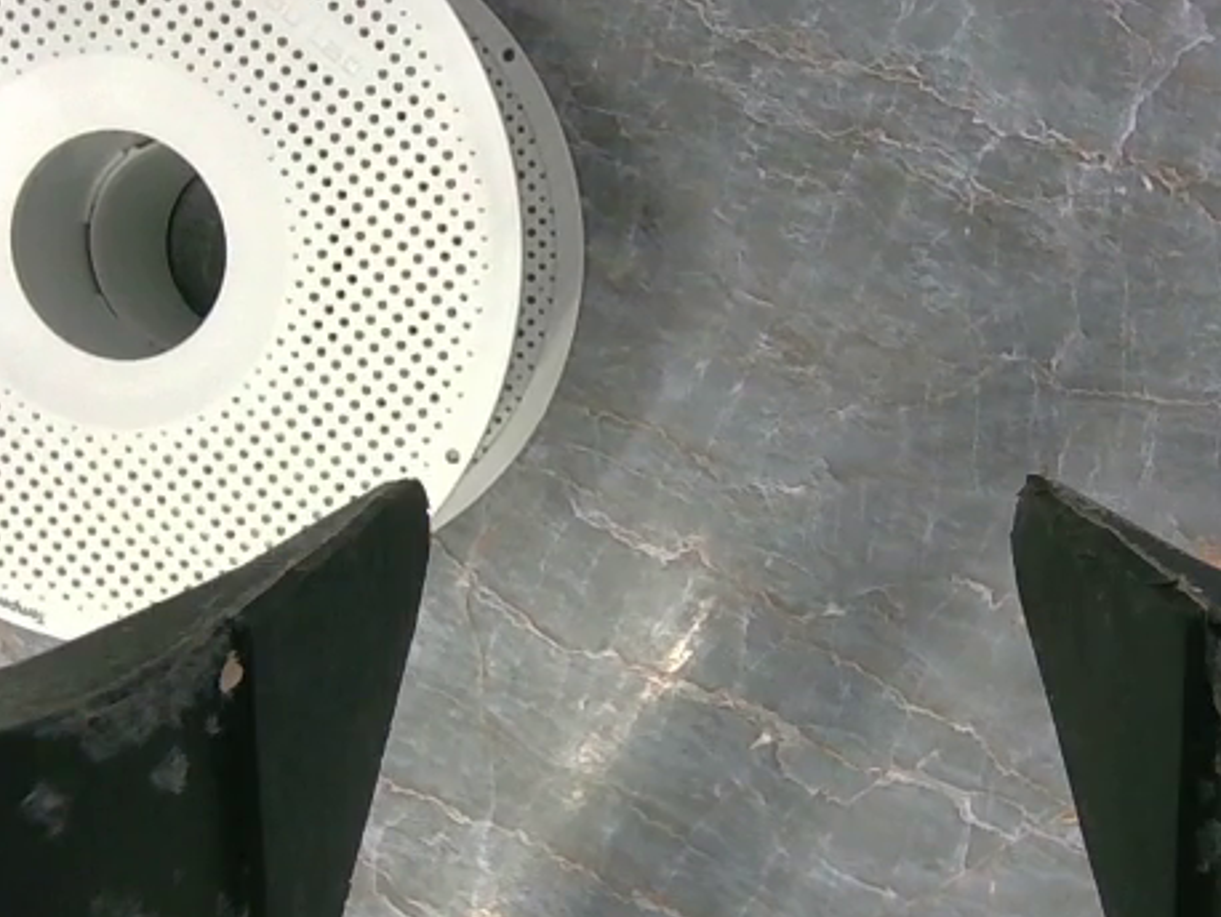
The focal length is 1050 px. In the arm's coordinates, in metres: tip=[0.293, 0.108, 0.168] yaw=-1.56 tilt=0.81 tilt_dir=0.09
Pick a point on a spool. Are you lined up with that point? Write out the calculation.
Spool: pixel (145, 19)
Where the gripper would land if lowered straight down: (763, 399)
Offset right in the picture ~ -0.139 m
Offset up in the picture ~ 0.096 m
Picture right, in the arm's axes = (cos(yaw), sin(yaw)) = (cos(-1.56), sin(-1.56)) = (0.011, -1.000)
Picture up, in the arm's axes = (-sin(yaw), cos(yaw)) = (1.000, 0.011)
Move = offset right * picture right + offset up * picture up = -0.139 * (0.011, -1.000) + 0.096 * (1.000, 0.011) = (0.094, 0.140) m
Target = tip + move = (0.293, 0.108) + (0.094, 0.140) = (0.387, 0.248) m
Distance to move = sqrt(0.094**2 + 0.140**2) = 0.169 m
Lined up (within 0.02 m)? 0.169 >= 0.02, so no
